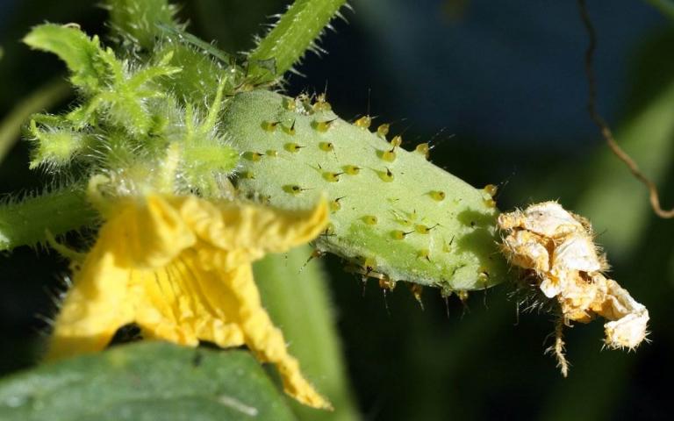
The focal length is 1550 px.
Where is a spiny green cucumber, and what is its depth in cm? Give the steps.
Position in the image: (366, 193)
Edges: (226, 111), (503, 274)
Span in the image = √((503 - 226)² + (274 - 111)²) = 321 px
Actual span ≈ 4.2 cm
Depth = focal length × actual span / span in the image = 1550 × 4.2 / 321 = 20.3 cm
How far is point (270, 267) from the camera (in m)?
0.240
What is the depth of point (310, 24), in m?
0.213
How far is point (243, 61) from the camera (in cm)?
21.3
